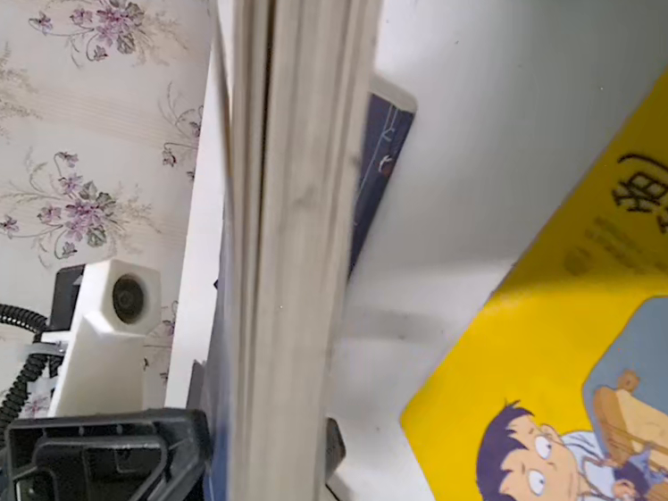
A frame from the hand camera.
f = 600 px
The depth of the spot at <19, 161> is 622 millimetres.
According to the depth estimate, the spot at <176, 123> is 720 millimetres from the camera.
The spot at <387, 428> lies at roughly 316 millimetres from the camera.
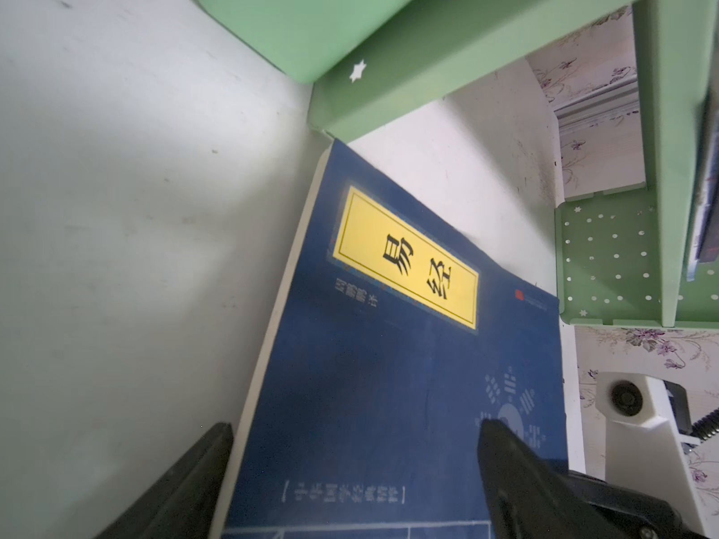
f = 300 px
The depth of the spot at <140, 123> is 91 millimetres.
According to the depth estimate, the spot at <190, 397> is 98 millimetres from the camera.
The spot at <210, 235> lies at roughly 104 millimetres from the camera.
